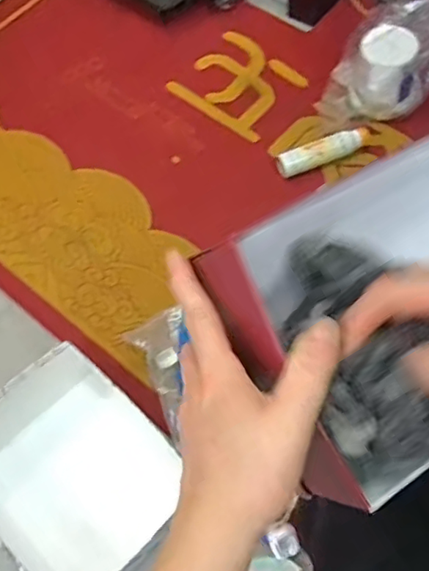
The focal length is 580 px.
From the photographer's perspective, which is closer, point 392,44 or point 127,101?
point 392,44

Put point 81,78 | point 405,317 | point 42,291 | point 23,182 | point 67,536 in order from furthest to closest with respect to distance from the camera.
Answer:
point 81,78
point 23,182
point 42,291
point 67,536
point 405,317

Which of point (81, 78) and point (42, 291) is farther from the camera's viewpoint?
point (81, 78)

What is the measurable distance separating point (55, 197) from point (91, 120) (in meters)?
0.19

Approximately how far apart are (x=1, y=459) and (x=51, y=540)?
141 millimetres

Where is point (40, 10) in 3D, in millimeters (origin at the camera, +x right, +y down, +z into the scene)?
(-377, -597, 1394)

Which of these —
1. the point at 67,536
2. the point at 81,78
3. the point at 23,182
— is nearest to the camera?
the point at 67,536

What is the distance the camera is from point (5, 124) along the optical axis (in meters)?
1.28

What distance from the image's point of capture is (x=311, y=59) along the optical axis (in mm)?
1267

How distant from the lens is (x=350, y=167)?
3.658 feet

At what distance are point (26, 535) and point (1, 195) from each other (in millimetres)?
654

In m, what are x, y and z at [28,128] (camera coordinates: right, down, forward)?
(-0.380, -0.317, 1.282)

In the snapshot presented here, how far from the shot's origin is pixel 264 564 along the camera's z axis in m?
0.77

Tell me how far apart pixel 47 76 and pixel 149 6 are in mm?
266

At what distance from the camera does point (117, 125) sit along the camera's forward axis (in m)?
1.22

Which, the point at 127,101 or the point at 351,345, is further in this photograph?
the point at 127,101

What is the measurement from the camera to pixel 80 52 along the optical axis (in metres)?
1.34

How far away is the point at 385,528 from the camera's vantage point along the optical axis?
0.44 meters

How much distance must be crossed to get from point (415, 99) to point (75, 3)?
0.77 metres

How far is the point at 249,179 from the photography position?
1.16 m

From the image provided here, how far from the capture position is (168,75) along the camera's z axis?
4.203 ft

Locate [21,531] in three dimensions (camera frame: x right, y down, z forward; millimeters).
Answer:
(-279, 357, 822)

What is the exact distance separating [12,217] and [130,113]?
0.31 metres
